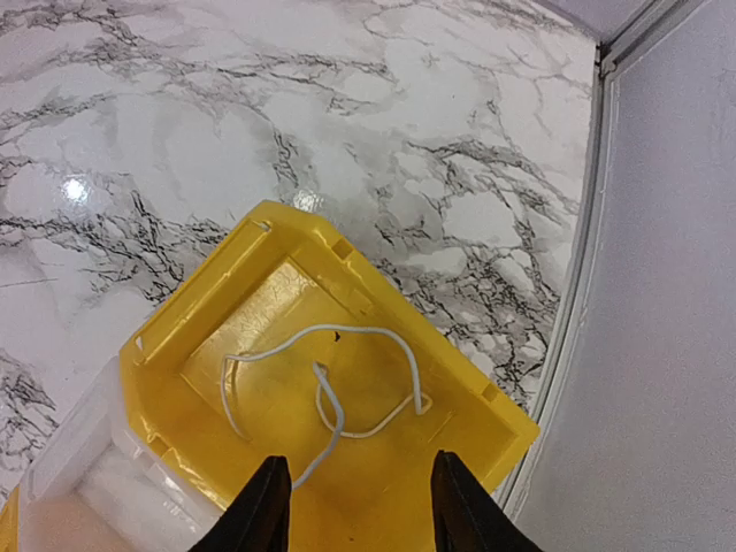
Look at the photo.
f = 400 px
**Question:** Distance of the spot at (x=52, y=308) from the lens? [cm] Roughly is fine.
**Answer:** About 21 cm.

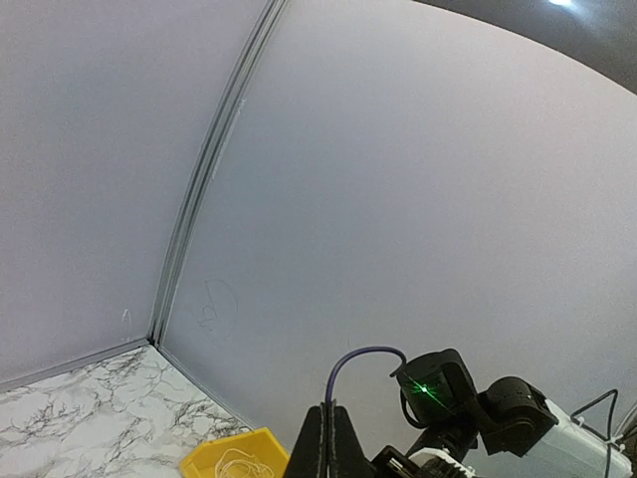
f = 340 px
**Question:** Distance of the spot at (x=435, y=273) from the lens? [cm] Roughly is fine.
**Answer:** About 54 cm.

